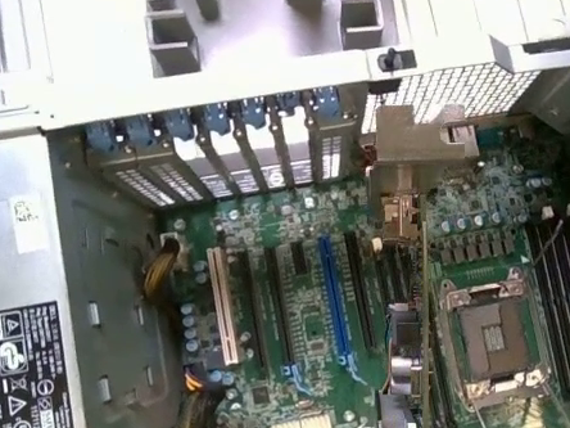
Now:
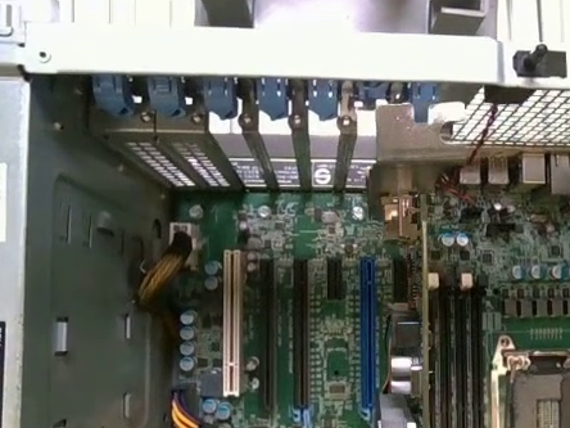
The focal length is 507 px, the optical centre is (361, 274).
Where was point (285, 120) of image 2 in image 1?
[230, 134]
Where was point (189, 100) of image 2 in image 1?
[157, 132]
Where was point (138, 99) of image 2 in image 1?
[120, 138]
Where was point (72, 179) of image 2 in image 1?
[83, 202]
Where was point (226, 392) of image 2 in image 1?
[227, 362]
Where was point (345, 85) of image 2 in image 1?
[267, 100]
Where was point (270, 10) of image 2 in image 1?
[212, 54]
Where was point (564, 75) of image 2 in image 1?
[415, 65]
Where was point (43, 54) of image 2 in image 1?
[52, 116]
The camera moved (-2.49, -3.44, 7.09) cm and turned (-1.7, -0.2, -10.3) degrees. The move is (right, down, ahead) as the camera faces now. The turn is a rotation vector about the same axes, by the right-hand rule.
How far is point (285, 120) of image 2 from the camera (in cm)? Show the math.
Match in image 1: (230, 134)
Lens distortion: small
With the camera's turn undone = (230, 134) rotated by (1.7, 0.2, 10.3) degrees = (259, 97)
Disparity in x = 259 - 285 = -26 px
Pixels from centre = 259 - 361 = -102 px
Depth = (focal length × move right - pixels from centre × move ahead) / disparity = (507 × (-2.49) - (-102) × 7.09) / (-26) = (-1262.43 - (-723.18)) / (-26) = -539.25 / (-26) = 20.7 cm
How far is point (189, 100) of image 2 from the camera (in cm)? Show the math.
Match in image 1: (157, 132)
Lens distortion: small
With the camera's turn undone = (157, 132) rotated by (1.7, 0.2, 10.3) degrees = (187, 81)
Disparity in y = 81 - 100 = -19 px
Pixels from centre = 81 - 274 = -193 px
Depth = (focal length × move down - pixels from centre × move ahead) / disparity = (507 × (-3.44) - (-193) × 7.09) / (-19) = (-1744.08 - (-1368.37)) / (-19) = -375.71 / (-19) = 19.8 cm
